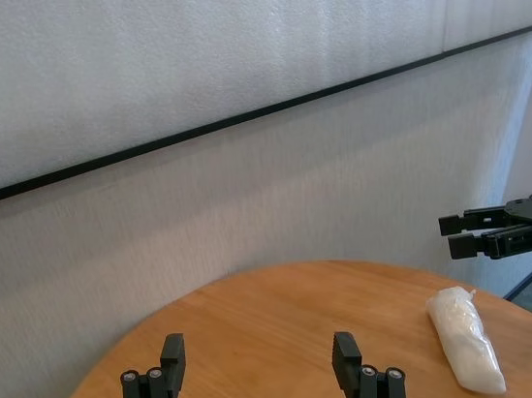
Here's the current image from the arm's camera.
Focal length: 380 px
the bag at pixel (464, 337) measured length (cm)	12.4
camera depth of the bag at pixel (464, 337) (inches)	15.4
